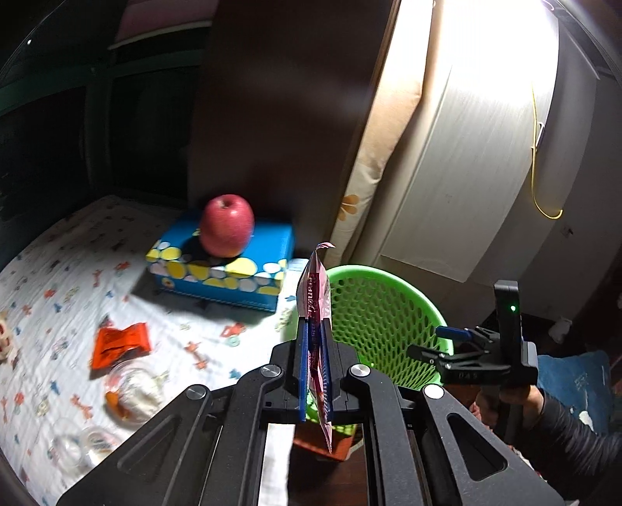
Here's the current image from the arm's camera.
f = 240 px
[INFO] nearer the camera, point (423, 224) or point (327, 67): Point (327, 67).
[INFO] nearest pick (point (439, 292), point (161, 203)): Point (161, 203).
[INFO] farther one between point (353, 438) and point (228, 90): Point (353, 438).
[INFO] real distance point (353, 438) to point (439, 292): 607 mm.
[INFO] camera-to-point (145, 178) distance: 556 mm.
